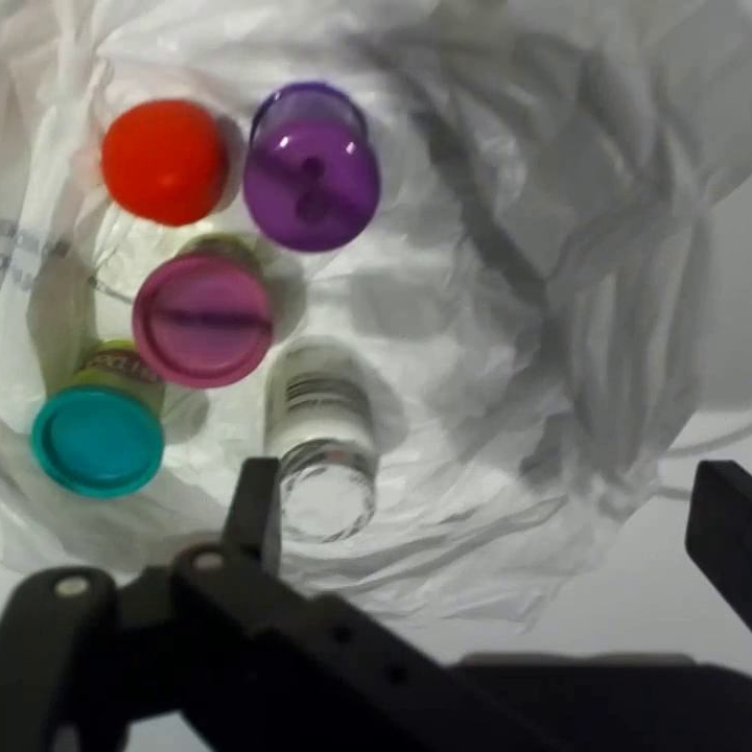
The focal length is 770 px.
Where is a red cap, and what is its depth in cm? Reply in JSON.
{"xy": [166, 158], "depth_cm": 26.2}
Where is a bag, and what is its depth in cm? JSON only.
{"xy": [574, 113], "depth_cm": 26.6}
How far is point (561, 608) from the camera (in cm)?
43.5
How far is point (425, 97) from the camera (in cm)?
28.1
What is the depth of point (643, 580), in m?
0.425
